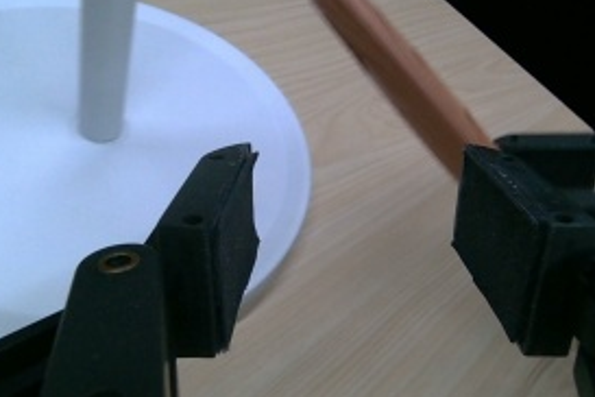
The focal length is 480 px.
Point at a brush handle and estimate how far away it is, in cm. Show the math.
Pixel: (417, 92)
Edge pixels: (380, 85), (417, 55)
Apparent span = √((417 - 380)² + (85 - 55)²) = 48 px
Physical span ≈ 1.4 cm
Depth = focal length · physical span / apparent span = 480 · 1.4 / 48 = 14.0 cm
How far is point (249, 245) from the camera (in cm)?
10.0
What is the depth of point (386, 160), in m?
0.30
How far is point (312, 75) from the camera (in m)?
0.33
